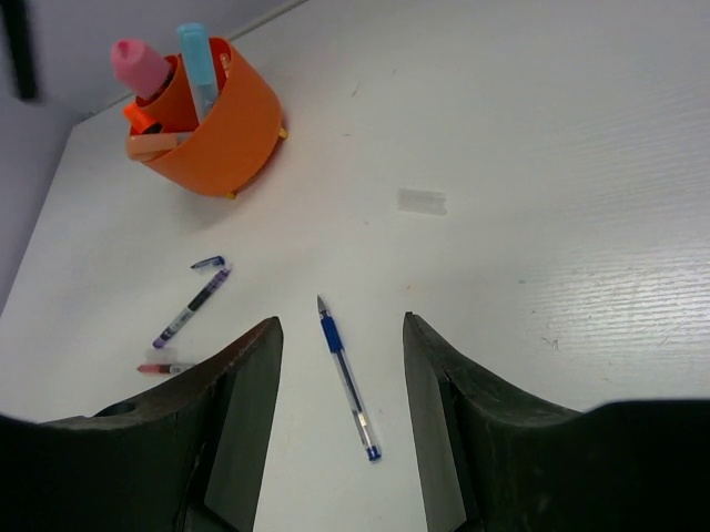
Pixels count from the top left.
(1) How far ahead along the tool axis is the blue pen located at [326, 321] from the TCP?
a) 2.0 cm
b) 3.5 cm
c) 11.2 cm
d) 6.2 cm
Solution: c) 11.2 cm
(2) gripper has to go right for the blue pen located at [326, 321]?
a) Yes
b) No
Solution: b) No
